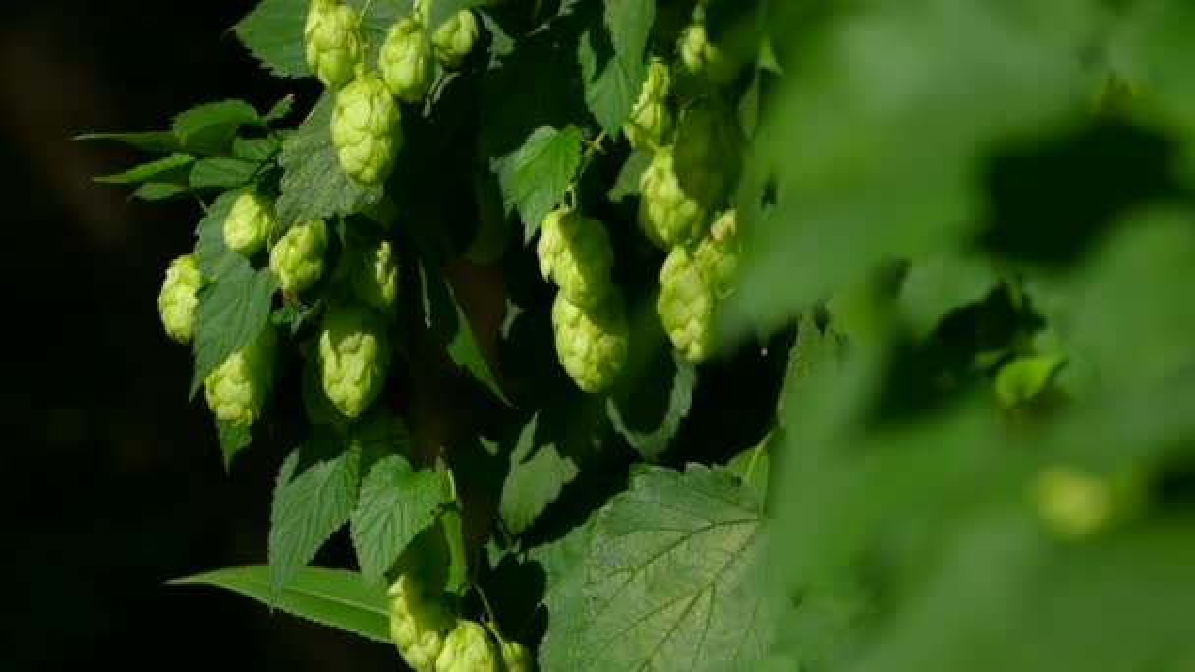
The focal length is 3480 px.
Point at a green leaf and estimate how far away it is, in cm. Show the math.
Pixel: (311, 596)
Opposite edges: (170, 580), (388, 614)
Apparent span = √((388 − 170)² + (614 − 580)²) = 221 px
Physical span ≈ 7.4 cm
Depth = focal length × physical span / apparent span = 3480 × 7.4 / 221 = 116.5 cm
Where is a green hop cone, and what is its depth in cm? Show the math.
Pixel: (686, 305)
Opposite edges: (677, 248), (696, 362)
Apparent span = √((696 − 677)² + (362 − 248)²) = 116 px
Physical span ≈ 3.1 cm
Depth = focal length × physical span / apparent span = 3480 × 3.1 / 116 = 93.0 cm
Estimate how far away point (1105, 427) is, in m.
0.549
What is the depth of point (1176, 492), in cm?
55.4
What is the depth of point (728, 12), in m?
0.877
